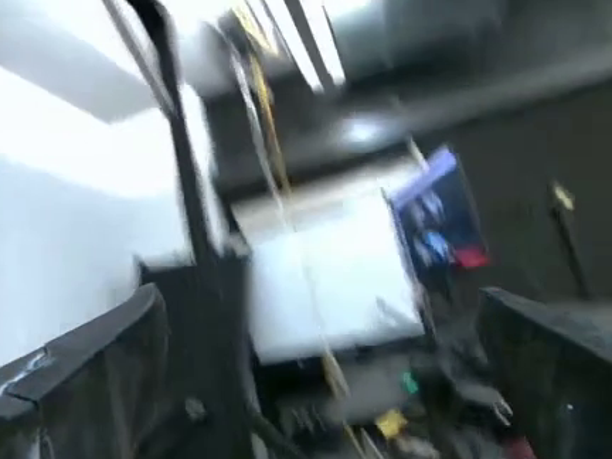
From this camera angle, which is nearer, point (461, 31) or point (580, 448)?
point (580, 448)

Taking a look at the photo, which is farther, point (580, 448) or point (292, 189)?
point (292, 189)

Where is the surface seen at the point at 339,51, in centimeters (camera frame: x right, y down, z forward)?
(14.9, -81.2, 210.0)

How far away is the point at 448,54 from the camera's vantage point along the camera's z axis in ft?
7.142

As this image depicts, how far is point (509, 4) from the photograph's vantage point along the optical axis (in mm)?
2122

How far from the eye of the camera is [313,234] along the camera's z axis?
2035mm

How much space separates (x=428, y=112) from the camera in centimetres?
216.6

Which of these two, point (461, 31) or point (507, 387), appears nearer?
point (507, 387)

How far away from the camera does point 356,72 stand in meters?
2.195

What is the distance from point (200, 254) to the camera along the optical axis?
2.339ft

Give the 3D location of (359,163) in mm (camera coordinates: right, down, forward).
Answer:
(252, -318, 2230)

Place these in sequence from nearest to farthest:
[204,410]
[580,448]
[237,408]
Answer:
[580,448] → [237,408] → [204,410]

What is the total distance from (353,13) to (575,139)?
3.538ft

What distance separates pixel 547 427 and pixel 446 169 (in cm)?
112.8

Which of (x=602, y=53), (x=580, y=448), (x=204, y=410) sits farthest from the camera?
(x=602, y=53)

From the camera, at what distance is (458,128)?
210.7 cm

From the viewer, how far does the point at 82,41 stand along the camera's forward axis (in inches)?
75.27

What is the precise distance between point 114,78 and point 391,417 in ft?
6.880

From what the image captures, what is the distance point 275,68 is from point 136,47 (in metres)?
1.876

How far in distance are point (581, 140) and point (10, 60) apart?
243.3 cm

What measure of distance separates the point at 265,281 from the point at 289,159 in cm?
66.6

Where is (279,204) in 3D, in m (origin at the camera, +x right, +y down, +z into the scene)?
(-0.136, -0.125, 2.322)

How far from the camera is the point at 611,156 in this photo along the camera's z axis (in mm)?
1892
